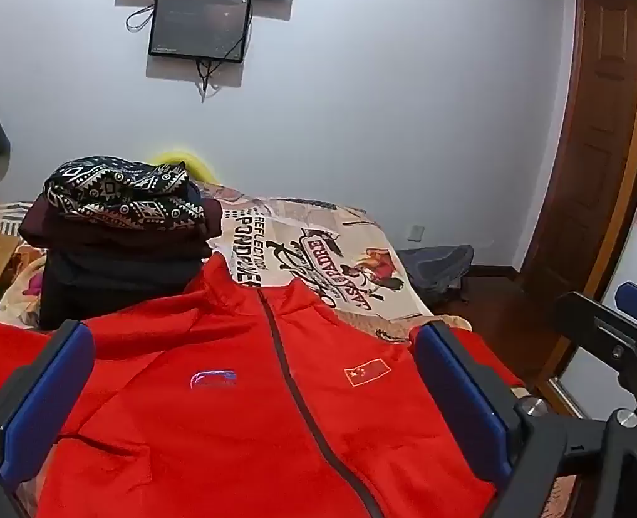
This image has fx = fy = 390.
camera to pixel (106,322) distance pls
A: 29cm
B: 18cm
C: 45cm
C
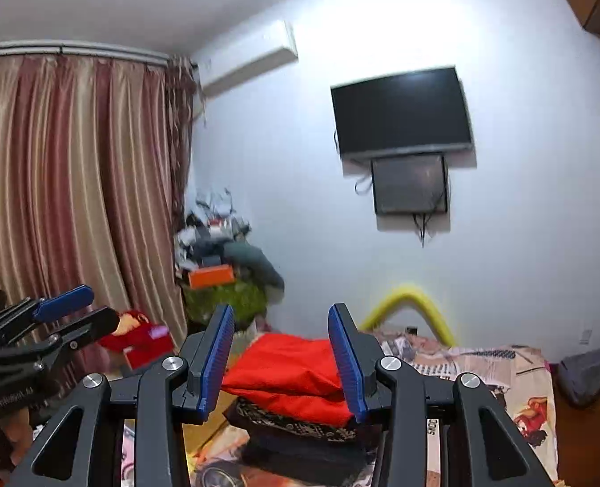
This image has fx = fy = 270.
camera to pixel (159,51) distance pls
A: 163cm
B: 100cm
A
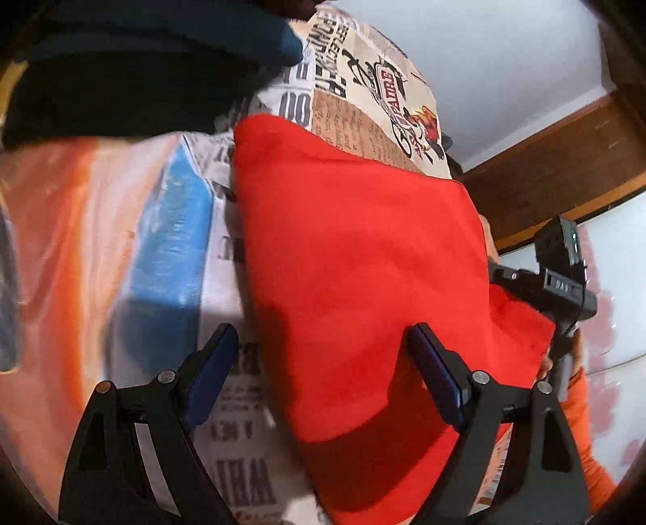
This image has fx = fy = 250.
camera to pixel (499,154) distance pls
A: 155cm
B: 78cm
A
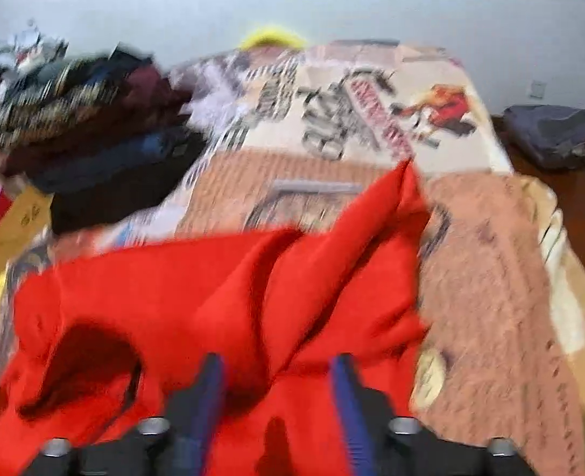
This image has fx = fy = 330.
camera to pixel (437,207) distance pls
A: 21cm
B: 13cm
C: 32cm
C
